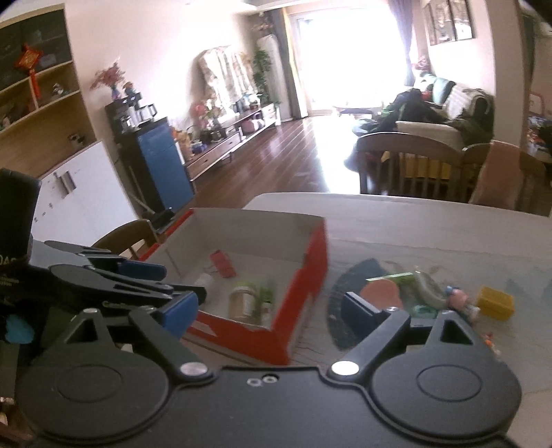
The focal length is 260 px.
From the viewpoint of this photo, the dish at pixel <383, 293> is 36.8 centimeters away.
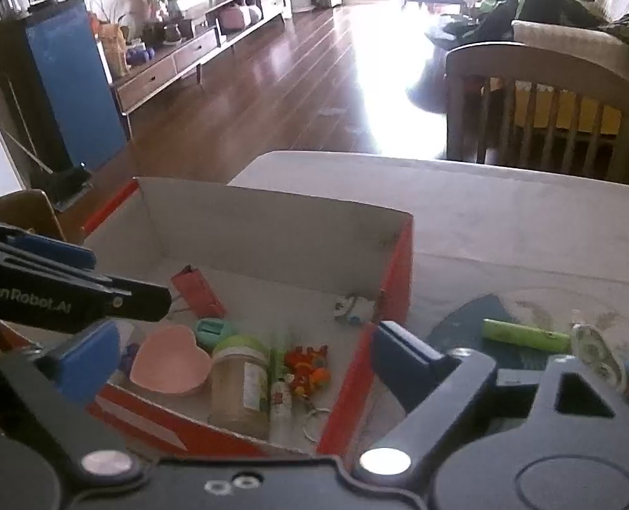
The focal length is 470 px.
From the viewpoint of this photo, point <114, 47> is 231.7 centimeters away.
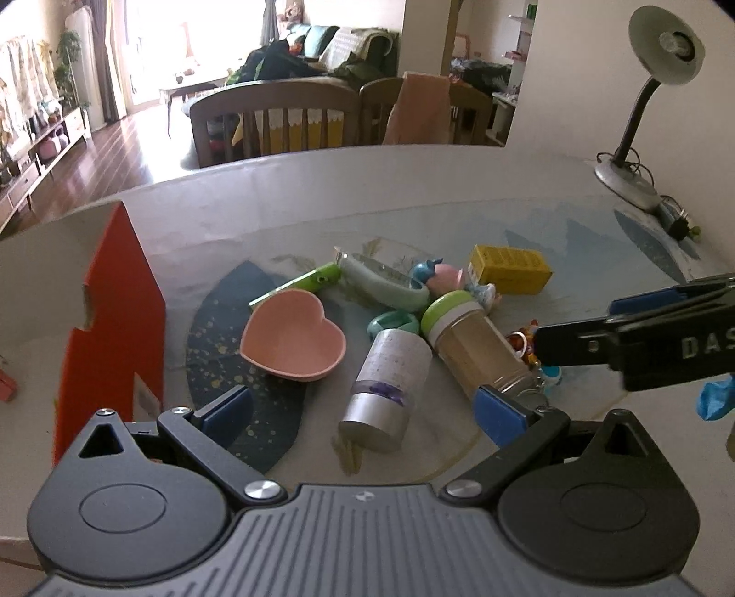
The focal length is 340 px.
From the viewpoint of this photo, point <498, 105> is 272.3 centimeters away.
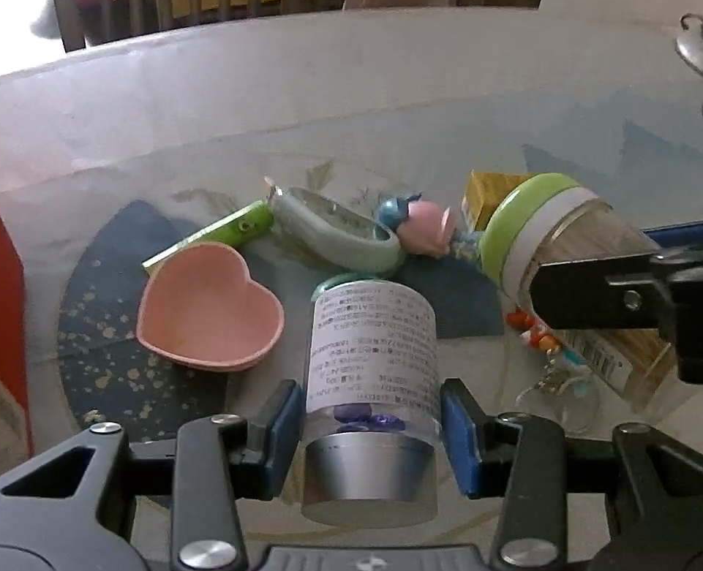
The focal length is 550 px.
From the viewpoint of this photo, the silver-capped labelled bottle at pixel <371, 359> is 14.5 centimeters away.
